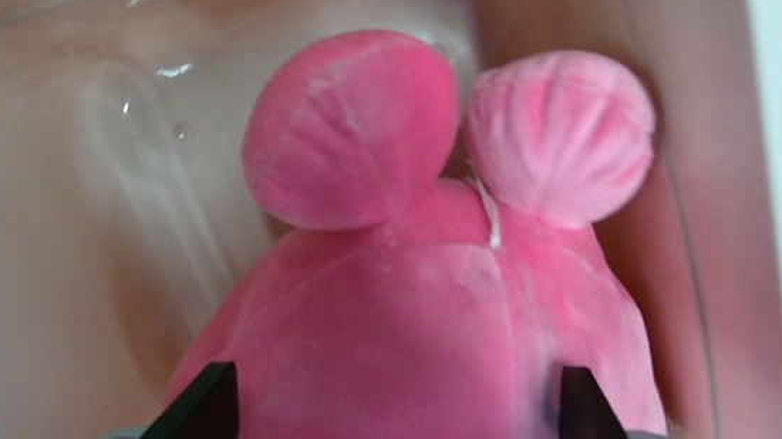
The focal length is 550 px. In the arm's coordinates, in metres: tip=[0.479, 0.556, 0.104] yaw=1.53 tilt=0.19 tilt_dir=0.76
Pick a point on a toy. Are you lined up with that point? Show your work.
Toy: at (425, 321)
Going straight down, the gripper lands at: (405, 379)
Gap right in the picture ≈ 0.005 m
Gap up in the picture ≈ 0.023 m
Picture right, in the arm's axes = (cos(yaw), sin(yaw)) = (cos(1.53), sin(1.53)) = (0.041, 0.999)
Picture up, in the arm's axes = (-sin(yaw), cos(yaw)) = (-0.999, 0.041)
Move = gap right * picture right + gap up * picture up = 0.005 * (0.041, 0.999) + 0.023 * (-0.999, 0.041) = (-0.023, 0.006) m
New position = tip + move = (0.479, 0.556) + (-0.023, 0.006) = (0.456, 0.562) m
Distance to move = sqrt((-0.023)^2 + 0.006^2) = 0.024 m
Lined up (within 0.02 m)? 0.024 >= 0.02, so no
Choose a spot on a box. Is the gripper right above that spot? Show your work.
Box: at (779, 121)
Going straight down, the gripper lands at: (405, 379)
Gap right in the picture ≈ 0.082 m
Gap up in the picture ≈ 0.080 m
Picture right, in the arm's axes = (cos(yaw), sin(yaw)) = (cos(1.53), sin(1.53)) = (0.041, 0.999)
Picture up, in the arm's axes = (-sin(yaw), cos(yaw)) = (-0.999, 0.041)
Move = gap right * picture right + gap up * picture up = 0.082 * (0.041, 0.999) + 0.080 * (-0.999, 0.041) = (-0.077, 0.085) m
New position = tip + move = (0.479, 0.556) + (-0.077, 0.085) = (0.402, 0.641) m
Distance to move = sqrt((-0.077)^2 + 0.085^2) = 0.115 m
Lined up (within 0.02 m)? 0.115 >= 0.02, so no
